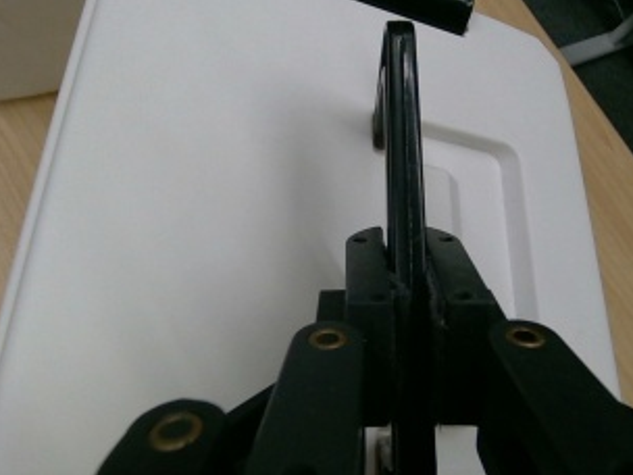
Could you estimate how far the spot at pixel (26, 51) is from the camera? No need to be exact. about 23 cm
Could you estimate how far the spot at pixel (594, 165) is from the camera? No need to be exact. about 35 cm
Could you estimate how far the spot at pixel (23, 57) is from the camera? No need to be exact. about 23 cm
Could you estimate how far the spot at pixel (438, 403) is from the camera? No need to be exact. about 8 cm
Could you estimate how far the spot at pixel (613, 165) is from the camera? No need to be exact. about 36 cm
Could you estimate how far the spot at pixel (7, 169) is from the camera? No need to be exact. about 25 cm
